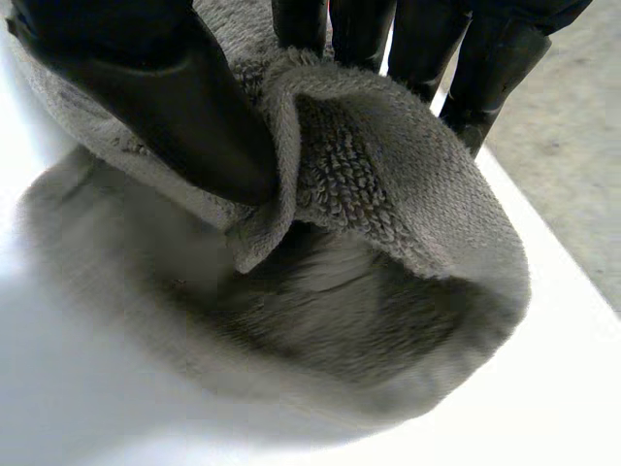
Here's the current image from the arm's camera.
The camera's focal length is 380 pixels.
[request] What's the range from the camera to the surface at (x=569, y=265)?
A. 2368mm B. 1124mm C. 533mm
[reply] C.
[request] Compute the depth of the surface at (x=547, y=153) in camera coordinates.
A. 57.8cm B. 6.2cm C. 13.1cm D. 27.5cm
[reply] A.
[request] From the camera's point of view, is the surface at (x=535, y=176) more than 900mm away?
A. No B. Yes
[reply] A.
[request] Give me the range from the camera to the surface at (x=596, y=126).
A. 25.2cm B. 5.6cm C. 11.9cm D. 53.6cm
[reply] D.
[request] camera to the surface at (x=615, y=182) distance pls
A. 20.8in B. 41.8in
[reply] A.
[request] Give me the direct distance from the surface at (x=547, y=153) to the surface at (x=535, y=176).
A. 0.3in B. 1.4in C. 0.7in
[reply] B.
